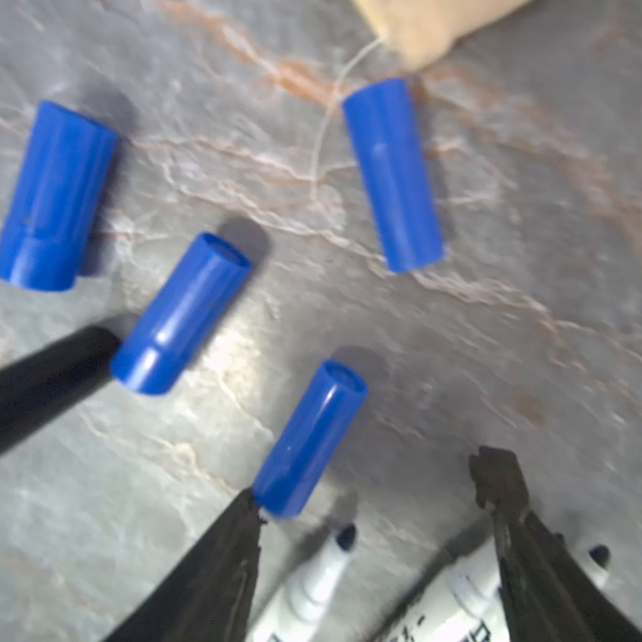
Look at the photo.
1. depth of the blue cap seen at 309,439
I need it in inches. No need to be exact. Use a full sentence.
The camera sees the blue cap seen at 309,439 at a depth of 3 inches.
2. How far is the fingertip position from the black cap seen at 9,396 (inches)? No need to be exact. Use a full sentence.
The gap between the jaw tips and the black cap seen at 9,396 is about 3 inches.
3. is the blue cap seen at 309,439 more right than the gripper fingers
no
